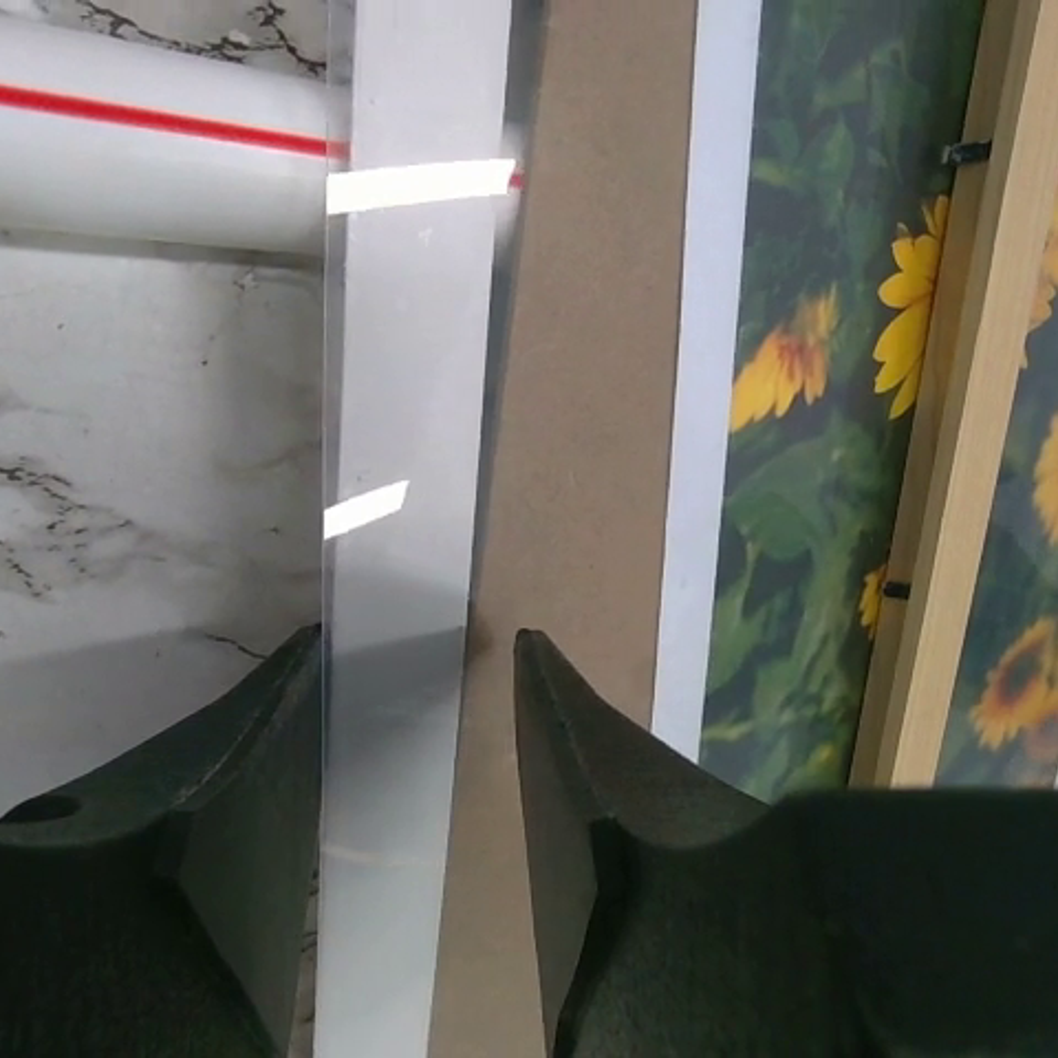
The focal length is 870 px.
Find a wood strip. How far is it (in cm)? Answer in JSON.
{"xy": [1034, 38], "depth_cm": 17.7}
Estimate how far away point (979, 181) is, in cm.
18.5
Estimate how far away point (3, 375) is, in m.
0.128
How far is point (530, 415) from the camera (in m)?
0.151
